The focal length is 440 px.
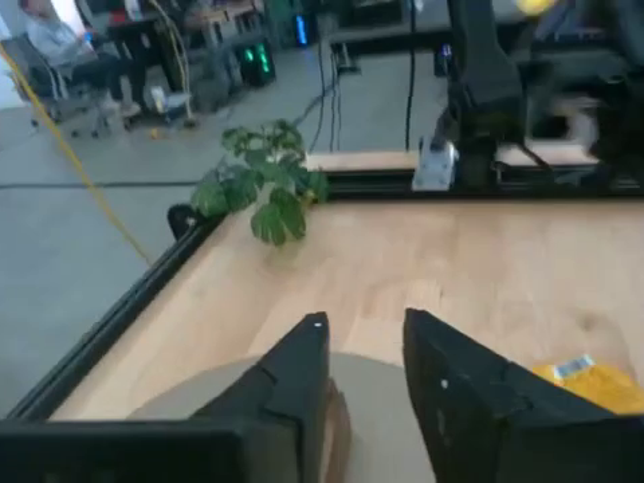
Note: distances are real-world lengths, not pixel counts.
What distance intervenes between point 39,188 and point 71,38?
1.71 metres

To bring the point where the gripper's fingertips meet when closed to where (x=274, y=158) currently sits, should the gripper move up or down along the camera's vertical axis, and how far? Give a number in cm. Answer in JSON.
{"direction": "up", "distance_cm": 12.7}

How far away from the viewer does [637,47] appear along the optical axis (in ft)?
0.82

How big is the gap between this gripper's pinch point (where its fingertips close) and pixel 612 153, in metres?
0.23

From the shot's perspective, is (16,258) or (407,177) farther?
(16,258)

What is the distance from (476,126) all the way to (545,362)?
30.8 cm

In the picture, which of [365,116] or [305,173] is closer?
[305,173]

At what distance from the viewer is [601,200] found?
1.732 feet

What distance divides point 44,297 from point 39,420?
204.7 centimetres

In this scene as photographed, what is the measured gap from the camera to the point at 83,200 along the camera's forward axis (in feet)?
10.00

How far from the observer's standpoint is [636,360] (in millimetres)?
340

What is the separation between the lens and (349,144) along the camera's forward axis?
287.2 centimetres

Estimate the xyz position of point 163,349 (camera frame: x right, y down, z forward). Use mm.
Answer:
(-164, 111, 445)

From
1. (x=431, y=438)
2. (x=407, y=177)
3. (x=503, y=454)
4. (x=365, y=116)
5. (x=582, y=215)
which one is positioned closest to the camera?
(x=503, y=454)

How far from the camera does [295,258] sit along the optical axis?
21.32 inches

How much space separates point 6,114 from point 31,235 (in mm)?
3540

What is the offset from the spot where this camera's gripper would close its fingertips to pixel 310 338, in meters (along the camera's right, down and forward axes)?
(-0.012, -0.001, -0.023)

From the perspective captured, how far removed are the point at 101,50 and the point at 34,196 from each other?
5.534ft

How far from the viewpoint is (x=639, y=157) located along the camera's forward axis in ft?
0.80

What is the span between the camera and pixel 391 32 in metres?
0.99

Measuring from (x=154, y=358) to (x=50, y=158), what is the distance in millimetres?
4376

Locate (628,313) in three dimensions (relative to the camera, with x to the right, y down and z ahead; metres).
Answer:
(0.270, 0.063, 0.379)

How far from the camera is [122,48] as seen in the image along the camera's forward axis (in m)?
4.04

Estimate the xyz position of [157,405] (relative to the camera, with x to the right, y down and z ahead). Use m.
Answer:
(-0.147, 0.147, 0.386)

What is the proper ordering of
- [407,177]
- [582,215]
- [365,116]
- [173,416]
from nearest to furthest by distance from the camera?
1. [173,416]
2. [582,215]
3. [407,177]
4. [365,116]

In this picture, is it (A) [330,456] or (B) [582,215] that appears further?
(B) [582,215]

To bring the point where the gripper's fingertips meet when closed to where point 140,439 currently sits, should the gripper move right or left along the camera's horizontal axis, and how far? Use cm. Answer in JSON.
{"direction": "left", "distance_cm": 2.5}
